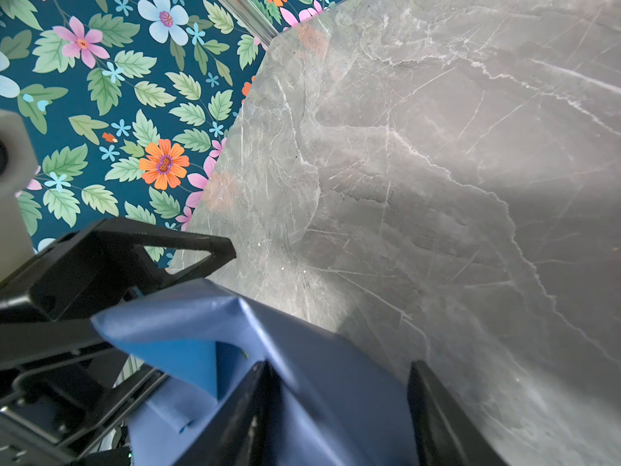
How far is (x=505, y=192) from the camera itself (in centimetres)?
17.0

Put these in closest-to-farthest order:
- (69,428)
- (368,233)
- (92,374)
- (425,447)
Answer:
(425,447) → (69,428) → (92,374) → (368,233)

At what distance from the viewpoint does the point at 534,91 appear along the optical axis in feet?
0.57

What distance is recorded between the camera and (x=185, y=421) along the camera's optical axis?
12.1 cm

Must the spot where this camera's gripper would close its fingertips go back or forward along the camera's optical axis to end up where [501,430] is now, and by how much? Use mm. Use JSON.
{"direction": "forward", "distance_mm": 44}

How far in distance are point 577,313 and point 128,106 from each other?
73.5cm

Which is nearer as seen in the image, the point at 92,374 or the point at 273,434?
the point at 273,434

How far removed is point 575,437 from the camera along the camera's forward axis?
0.12 m

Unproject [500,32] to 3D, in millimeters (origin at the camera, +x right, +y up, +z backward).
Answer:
(168, 167, -207)

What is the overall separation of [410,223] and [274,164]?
26.5 centimetres

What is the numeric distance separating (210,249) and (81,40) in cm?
57.8

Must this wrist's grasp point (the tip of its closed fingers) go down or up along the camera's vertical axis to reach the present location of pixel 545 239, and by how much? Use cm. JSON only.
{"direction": "up", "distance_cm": 4.4}

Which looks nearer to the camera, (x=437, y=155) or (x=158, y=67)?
(x=437, y=155)

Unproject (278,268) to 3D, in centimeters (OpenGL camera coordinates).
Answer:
(-3.6, -4.1, -32.8)

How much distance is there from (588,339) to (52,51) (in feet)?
2.55

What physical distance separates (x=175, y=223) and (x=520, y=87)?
697mm

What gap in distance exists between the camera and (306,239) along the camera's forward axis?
0.31 meters

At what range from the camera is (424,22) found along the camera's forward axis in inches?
10.94

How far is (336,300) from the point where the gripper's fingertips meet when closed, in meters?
0.16

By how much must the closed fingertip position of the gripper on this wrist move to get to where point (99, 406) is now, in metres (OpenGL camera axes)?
(-0.108, -0.028, -0.041)

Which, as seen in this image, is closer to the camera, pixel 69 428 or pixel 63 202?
pixel 69 428

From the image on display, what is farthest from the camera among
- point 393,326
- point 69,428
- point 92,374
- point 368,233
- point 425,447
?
point 368,233

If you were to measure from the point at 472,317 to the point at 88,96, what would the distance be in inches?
27.79

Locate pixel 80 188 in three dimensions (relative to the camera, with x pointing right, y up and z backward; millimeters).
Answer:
(-448, 83, -562)

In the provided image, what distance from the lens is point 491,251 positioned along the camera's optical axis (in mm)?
167

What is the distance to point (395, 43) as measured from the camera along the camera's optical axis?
303 mm

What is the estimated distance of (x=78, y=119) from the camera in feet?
1.75
